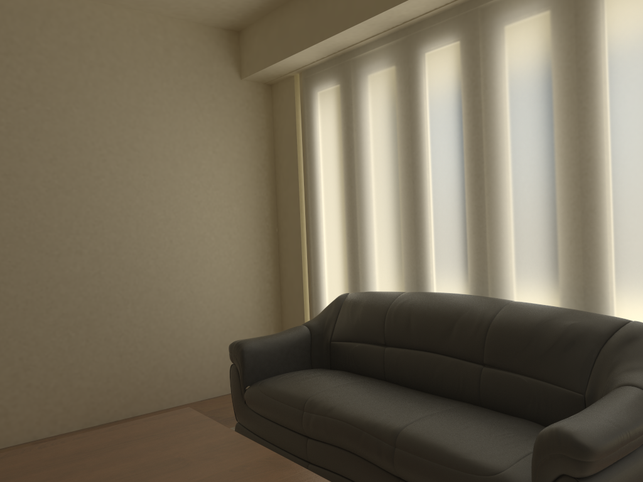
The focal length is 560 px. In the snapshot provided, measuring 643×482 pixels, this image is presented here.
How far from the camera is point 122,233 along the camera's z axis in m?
4.06

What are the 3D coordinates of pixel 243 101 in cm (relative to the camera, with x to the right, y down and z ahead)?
(-66, -117, 469)

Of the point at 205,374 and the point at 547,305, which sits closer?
the point at 547,305

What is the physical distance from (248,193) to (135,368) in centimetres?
165

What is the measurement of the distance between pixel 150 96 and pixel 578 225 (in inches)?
122

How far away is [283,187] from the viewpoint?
4779 millimetres

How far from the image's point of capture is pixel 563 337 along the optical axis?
8.01 feet

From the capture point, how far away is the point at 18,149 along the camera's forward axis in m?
3.65

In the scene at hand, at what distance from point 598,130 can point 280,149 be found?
2.73 meters

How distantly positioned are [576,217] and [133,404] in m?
3.24

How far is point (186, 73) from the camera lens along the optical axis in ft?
14.4

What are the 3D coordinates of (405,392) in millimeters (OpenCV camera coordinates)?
(430, 778, 2857)

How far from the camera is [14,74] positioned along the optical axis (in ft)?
11.9

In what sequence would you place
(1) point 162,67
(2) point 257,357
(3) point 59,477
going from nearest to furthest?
1. (3) point 59,477
2. (2) point 257,357
3. (1) point 162,67

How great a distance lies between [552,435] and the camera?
1.79 meters

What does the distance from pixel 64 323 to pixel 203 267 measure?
3.59 ft

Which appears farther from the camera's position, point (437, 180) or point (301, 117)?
point (301, 117)

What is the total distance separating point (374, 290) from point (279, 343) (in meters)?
0.80

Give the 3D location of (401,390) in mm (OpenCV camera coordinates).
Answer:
(417, 779, 2897)

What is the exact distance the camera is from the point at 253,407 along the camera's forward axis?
3.25 m

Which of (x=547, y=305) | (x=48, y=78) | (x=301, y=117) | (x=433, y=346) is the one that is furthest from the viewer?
(x=301, y=117)

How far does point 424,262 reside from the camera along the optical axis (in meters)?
3.54
